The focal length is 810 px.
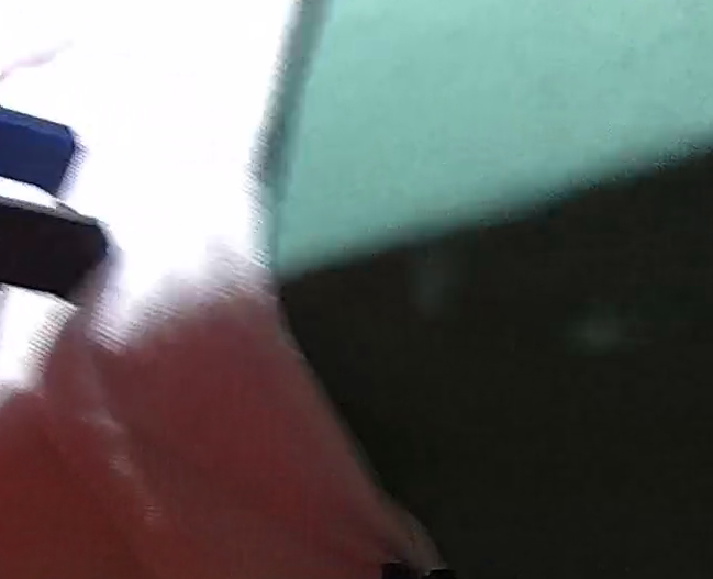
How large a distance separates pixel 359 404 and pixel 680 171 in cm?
5.8

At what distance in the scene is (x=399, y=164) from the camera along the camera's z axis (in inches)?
4.90

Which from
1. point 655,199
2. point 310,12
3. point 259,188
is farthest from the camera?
point 310,12

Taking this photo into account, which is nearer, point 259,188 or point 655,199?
point 655,199

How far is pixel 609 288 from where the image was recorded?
0.099 meters

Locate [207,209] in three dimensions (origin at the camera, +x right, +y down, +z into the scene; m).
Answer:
(-0.026, -0.014, 0.138)

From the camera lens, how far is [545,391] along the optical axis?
10.9cm

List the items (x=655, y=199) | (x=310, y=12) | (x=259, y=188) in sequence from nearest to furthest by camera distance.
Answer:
(x=655, y=199) → (x=259, y=188) → (x=310, y=12)

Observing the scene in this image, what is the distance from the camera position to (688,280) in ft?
0.307

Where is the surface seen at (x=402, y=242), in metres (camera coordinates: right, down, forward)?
(0.006, -0.007, 0.113)

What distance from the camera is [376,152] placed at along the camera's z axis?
5.10 inches

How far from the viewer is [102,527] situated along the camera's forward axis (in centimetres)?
15.2

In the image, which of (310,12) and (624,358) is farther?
(310,12)

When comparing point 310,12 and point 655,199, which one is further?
point 310,12

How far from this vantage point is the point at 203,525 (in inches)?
5.23

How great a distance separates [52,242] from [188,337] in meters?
0.037

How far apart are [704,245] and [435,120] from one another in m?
0.051

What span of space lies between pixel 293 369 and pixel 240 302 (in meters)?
0.013

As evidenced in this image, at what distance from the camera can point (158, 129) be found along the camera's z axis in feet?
0.575

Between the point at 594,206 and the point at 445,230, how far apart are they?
2.2 centimetres

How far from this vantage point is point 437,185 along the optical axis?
117 mm

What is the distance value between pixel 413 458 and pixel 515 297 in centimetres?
3.4

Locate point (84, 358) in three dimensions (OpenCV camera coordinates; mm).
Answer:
(-50, 12, 139)
